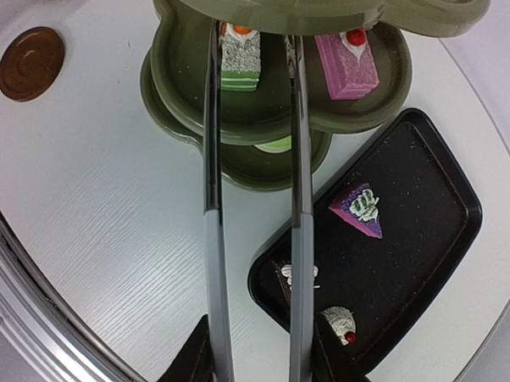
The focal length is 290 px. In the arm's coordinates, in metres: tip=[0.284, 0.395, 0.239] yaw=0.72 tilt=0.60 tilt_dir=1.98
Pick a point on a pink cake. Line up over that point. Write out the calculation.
Pink cake: pixel (351, 73)
Where the gripper would land: (221, 247)
Offset right in the picture ≈ 0.077 m
Offset up in the picture ≈ 0.133 m
Picture right, in the arm's axes = (cos(yaw), sin(yaw)) = (cos(0.72), sin(0.72)) = (0.752, 0.659)
Picture up, in the arm's axes = (-sin(yaw), cos(yaw)) = (-0.659, 0.752)
Move = offset right · picture right + offset up · picture up = 0.077 · (0.752, 0.659) + 0.133 · (-0.659, 0.752) = (-0.030, 0.151) m
New position = tip + move = (0.284, 0.395) + (-0.030, 0.151) = (0.254, 0.546) m
Length of the move = √((-0.030)² + 0.151²) = 0.154 m
Lined up before the move (within 0.02 m)? 0.154 ≥ 0.02, so no
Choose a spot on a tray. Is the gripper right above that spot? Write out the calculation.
Tray: pixel (388, 278)
Where the gripper would land: (221, 247)
Offset right in the picture ≈ 0.225 m
Offset up in the picture ≈ -0.059 m
Picture right, in the arm's axes = (cos(yaw), sin(yaw)) = (cos(0.72), sin(0.72)) = (0.752, 0.659)
Picture up, in the arm's axes = (-sin(yaw), cos(yaw)) = (-0.659, 0.752)
Move = offset right · picture right + offset up · picture up = 0.225 · (0.752, 0.659) + (-0.059) · (-0.659, 0.752) = (0.208, 0.104) m
New position = tip + move = (0.284, 0.395) + (0.208, 0.104) = (0.492, 0.499) m
Length of the move = √(0.208² + 0.104²) = 0.233 m
Lined up (within 0.02 m)? 0.233 ≥ 0.02, so no
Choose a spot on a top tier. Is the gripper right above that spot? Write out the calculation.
Top tier: pixel (432, 5)
Where the gripper would land: (221, 247)
Offset right in the picture ≈ 0.066 m
Offset up in the picture ≈ 0.121 m
Picture right, in the arm's axes = (cos(yaw), sin(yaw)) = (cos(0.72), sin(0.72)) = (0.752, 0.659)
Picture up, in the arm's axes = (-sin(yaw), cos(yaw)) = (-0.659, 0.752)
Move = offset right · picture right + offset up · picture up = 0.066 · (0.752, 0.659) + 0.121 · (-0.659, 0.752) = (-0.030, 0.134) m
New position = tip + move = (0.284, 0.395) + (-0.030, 0.134) = (0.254, 0.529) m
Length of the move = √((-0.030)² + 0.134²) = 0.137 m
Lined up (within 0.02 m)? 0.137 ≥ 0.02, so no
